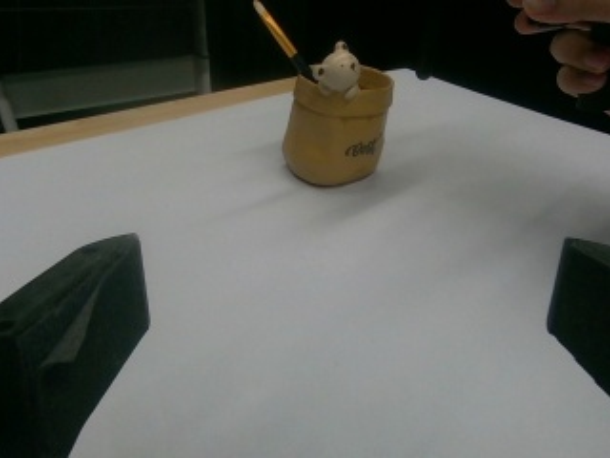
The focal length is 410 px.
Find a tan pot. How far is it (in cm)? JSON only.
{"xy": [334, 132], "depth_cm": 30.5}
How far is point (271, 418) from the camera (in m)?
0.177
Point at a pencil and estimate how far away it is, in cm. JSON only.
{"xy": [304, 69], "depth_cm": 30.4}
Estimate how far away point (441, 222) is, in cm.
30.9
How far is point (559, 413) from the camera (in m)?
0.190
